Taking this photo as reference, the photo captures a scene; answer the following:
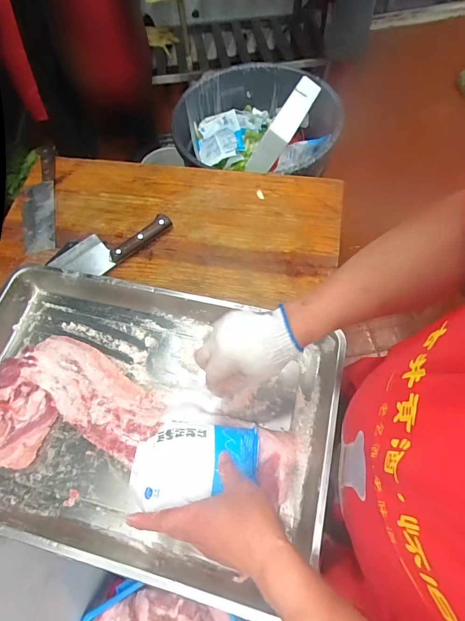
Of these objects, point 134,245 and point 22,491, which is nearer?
point 22,491

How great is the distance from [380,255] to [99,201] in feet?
2.458

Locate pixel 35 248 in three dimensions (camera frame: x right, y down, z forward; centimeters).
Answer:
(-47.1, -14.9, 87.7)

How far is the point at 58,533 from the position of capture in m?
0.489

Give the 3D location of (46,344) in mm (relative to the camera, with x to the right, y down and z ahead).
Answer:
(-311, 57, 614)

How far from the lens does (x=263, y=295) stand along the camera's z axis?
0.749 m

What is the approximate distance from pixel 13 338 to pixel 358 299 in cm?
59.9

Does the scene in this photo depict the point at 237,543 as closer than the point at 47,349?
Yes

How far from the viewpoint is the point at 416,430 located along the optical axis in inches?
10.53

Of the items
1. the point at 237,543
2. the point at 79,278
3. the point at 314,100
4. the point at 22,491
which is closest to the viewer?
the point at 237,543

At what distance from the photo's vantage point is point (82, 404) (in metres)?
0.551

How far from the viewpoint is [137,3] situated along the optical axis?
2.052m

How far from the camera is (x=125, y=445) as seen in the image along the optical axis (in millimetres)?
517

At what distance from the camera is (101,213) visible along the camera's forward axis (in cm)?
89.0

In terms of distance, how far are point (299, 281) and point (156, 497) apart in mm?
489

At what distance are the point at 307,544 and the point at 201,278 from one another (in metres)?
0.510

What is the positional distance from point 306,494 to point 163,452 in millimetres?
214

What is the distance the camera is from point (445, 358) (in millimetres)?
268

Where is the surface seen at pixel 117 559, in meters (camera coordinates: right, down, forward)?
(-0.145, 0.314, 0.462)

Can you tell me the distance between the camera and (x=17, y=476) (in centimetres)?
55.8

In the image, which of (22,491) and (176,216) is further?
(176,216)

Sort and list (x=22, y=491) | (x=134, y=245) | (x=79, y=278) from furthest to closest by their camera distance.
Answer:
(x=134, y=245) → (x=79, y=278) → (x=22, y=491)

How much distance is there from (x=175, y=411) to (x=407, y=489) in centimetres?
36.0
